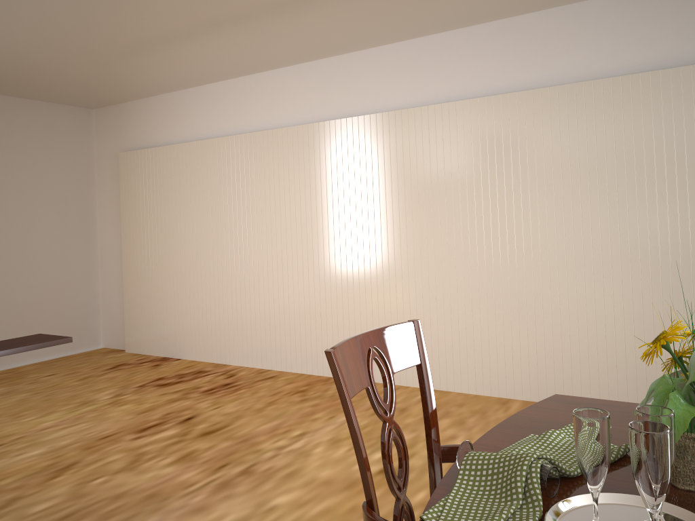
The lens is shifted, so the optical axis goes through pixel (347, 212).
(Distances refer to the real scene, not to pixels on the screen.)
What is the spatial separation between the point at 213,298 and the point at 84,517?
280cm

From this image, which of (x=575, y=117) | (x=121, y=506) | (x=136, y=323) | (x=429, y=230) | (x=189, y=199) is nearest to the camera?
(x=121, y=506)

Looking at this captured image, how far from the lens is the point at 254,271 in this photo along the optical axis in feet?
16.3

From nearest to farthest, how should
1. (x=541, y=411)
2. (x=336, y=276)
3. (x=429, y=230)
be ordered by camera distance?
(x=541, y=411)
(x=429, y=230)
(x=336, y=276)

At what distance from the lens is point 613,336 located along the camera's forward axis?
138 inches

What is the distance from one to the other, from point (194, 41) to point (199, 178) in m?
1.49

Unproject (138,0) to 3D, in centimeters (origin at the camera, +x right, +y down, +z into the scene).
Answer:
(-116, -118, 334)

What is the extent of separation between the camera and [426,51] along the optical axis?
13.8ft

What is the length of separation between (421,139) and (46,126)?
3.77 meters

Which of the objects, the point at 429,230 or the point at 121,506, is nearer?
the point at 121,506

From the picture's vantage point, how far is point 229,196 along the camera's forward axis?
5104 millimetres

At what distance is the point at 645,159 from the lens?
341cm

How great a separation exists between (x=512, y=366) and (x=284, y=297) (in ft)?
6.08

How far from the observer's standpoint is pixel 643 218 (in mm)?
3413

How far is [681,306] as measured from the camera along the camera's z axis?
10.9 feet

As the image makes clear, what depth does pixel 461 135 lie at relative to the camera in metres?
3.99

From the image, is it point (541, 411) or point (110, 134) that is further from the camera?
point (110, 134)

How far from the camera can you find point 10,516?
2.49m

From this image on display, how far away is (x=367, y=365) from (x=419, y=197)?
310cm

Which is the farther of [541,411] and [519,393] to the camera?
[519,393]

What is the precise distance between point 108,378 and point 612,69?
4.29m

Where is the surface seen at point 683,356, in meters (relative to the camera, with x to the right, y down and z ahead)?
(0.54, 0.23, 0.96)

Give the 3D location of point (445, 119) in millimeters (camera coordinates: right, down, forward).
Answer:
(663, -627, 4055)
